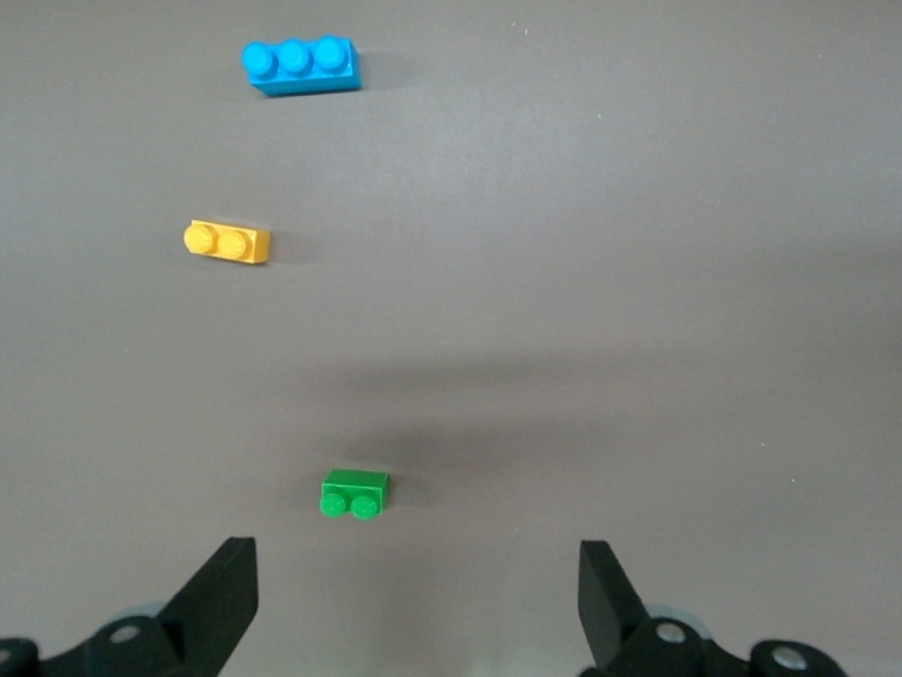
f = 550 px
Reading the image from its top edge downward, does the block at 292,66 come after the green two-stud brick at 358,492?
no
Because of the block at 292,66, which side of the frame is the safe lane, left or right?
right
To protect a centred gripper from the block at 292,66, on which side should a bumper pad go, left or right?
left
